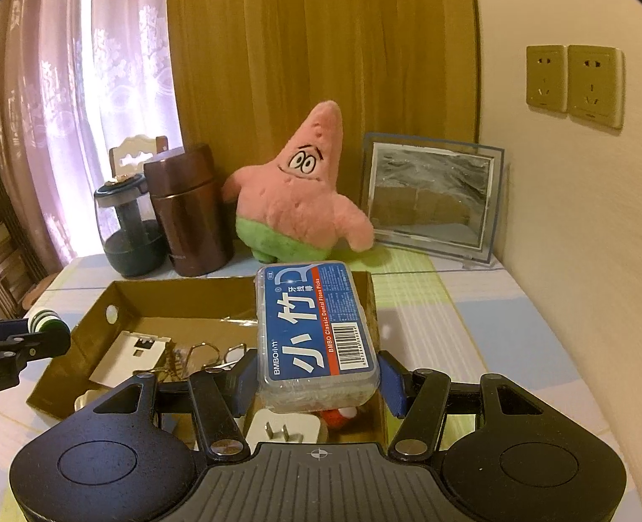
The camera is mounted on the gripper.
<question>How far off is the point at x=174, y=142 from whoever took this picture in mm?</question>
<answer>approx. 1179 millimetres</answer>
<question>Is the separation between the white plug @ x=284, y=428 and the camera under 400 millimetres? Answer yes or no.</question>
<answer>yes</answer>
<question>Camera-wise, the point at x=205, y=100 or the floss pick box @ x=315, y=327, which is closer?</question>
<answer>the floss pick box @ x=315, y=327</answer>
